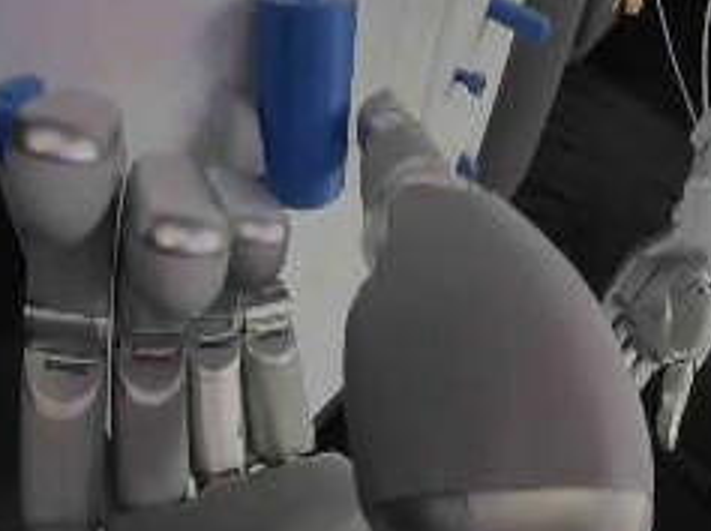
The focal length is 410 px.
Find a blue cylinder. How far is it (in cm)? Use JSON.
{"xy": [301, 25], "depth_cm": 11.0}
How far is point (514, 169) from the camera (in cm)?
61.8
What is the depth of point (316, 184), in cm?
14.2
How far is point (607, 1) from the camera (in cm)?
121.2
